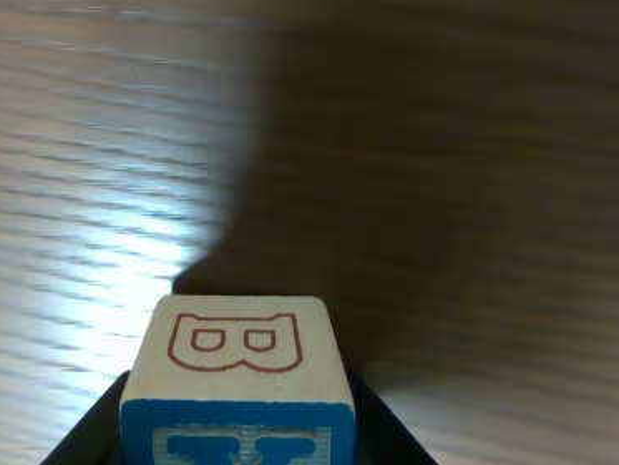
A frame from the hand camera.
depth reading for point (218, 401) ... 0.072 m
depth reading for point (492, 97) ... 0.084 m
depth reading for point (234, 327) ... 0.087 m
depth reading for point (2, 231) ... 0.093 m
